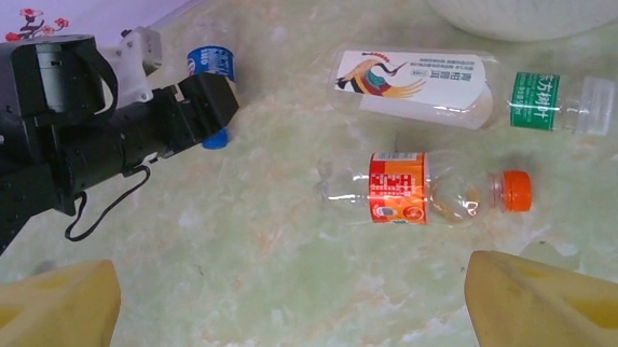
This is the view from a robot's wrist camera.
1. If air were blown at the orange cap at column 516, row 181 from the outside inward toward the photo's middle, which way would the orange cap at column 516, row 181 be pushed, right or left?
Left.
2. If this photo were printed as a transparency, would the orange cap at column 516, row 181 appear on the left or right when viewed face-down?
Left.
